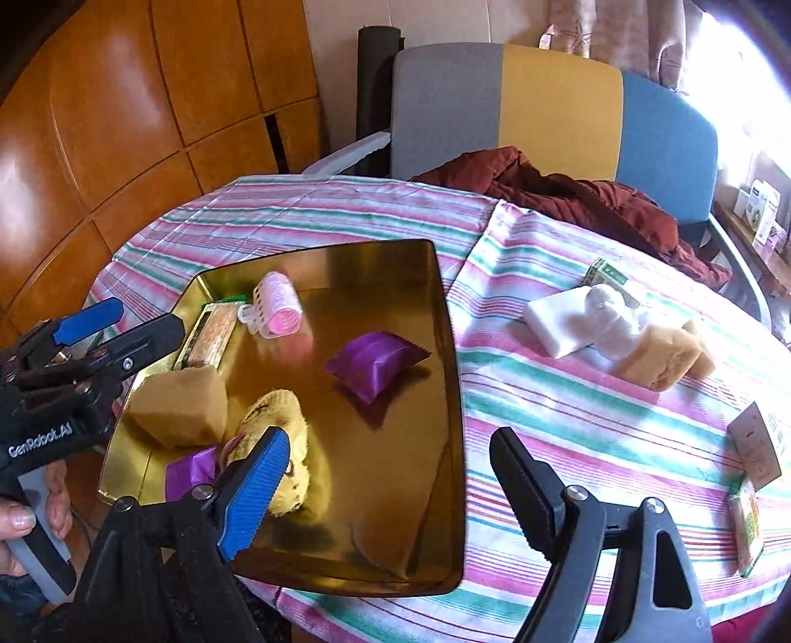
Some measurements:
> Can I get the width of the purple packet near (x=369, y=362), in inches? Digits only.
2
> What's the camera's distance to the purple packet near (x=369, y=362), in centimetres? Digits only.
22
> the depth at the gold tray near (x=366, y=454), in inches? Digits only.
8
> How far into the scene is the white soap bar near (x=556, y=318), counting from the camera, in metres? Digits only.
0.24
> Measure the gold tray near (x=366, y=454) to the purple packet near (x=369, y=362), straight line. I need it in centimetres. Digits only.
7
